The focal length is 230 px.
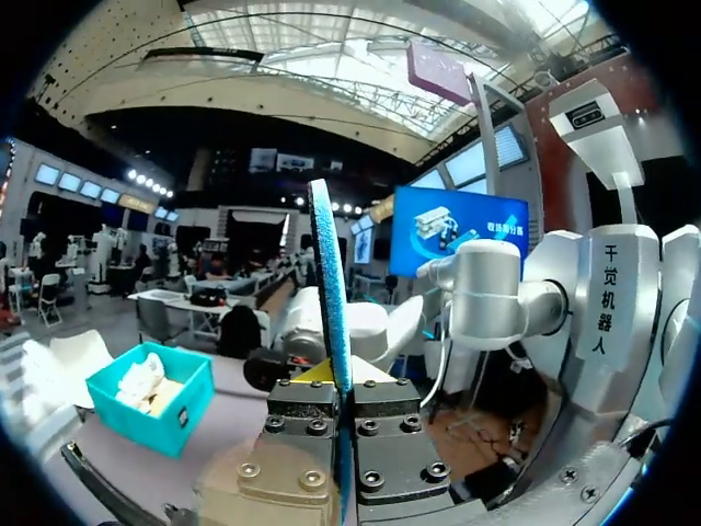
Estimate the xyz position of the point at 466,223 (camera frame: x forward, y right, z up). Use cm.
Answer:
(143.7, 81.2, 31.3)

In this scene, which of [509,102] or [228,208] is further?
[228,208]

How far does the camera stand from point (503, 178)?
2.197 metres

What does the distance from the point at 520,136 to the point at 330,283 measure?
3083 mm

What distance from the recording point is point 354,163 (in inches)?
205.51

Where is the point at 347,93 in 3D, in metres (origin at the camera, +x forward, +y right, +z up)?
(3.975, -0.016, 3.767)

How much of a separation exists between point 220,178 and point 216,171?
0.217 metres

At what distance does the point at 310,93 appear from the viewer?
397.6 centimetres

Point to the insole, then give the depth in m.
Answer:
(329, 285), 0.086 m

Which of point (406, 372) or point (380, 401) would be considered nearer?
point (380, 401)

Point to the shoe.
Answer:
[148,400]

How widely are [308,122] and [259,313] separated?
14.470 feet

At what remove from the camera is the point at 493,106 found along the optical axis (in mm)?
2121

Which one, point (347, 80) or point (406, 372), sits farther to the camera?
point (347, 80)

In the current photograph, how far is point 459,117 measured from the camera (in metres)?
3.697

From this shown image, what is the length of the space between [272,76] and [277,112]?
90.1 cm

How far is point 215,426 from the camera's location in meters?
0.467

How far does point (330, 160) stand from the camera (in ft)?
16.675

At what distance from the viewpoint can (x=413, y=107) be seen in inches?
158.25
